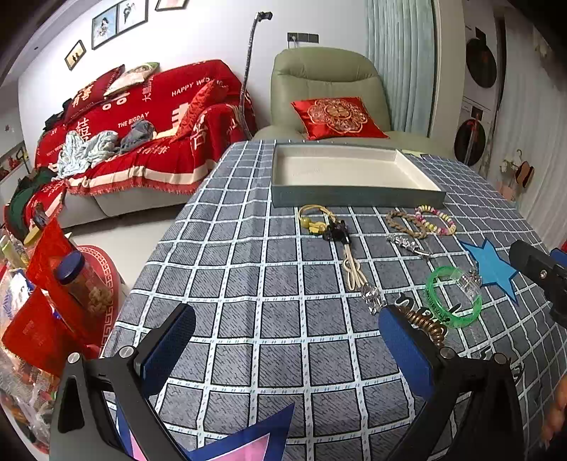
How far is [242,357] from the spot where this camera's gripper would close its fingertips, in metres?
0.072

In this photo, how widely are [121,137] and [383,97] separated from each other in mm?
1954

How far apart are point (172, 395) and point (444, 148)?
1.279 meters

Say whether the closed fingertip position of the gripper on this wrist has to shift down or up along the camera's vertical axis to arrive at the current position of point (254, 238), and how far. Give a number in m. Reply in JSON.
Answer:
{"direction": "up", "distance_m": 0.040}

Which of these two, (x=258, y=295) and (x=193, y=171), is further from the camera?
(x=193, y=171)

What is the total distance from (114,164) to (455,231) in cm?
147.2

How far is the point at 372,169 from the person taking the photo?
0.412 meters

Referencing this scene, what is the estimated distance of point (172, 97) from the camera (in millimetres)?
1176

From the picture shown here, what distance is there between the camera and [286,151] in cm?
45.4

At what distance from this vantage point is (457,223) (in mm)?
280

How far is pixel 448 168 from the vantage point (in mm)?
475

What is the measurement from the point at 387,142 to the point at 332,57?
762 millimetres

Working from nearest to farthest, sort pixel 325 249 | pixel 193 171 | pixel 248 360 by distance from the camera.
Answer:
1. pixel 248 360
2. pixel 325 249
3. pixel 193 171

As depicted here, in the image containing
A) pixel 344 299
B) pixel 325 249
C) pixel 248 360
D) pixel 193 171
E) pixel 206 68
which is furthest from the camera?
pixel 206 68

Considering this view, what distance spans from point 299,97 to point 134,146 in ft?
3.527

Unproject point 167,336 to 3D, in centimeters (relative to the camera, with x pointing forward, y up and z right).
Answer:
(7.5, -3.9, -4.9)

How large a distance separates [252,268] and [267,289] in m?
0.032

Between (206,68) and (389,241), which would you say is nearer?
(389,241)

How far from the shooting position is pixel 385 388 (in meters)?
0.128

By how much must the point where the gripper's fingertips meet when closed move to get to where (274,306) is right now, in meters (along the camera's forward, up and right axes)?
(0.062, -0.024, -0.010)

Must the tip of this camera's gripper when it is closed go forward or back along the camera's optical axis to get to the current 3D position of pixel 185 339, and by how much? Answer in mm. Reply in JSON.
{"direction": "back", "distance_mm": 41}

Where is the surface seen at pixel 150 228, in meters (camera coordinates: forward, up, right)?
(1.192, 0.086, -0.855)

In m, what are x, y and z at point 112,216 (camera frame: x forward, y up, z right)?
(1.091, 0.173, -1.134)

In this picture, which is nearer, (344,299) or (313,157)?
(344,299)

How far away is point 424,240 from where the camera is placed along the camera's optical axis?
25.3cm

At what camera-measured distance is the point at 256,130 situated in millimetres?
1583

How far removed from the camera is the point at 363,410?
0.118m
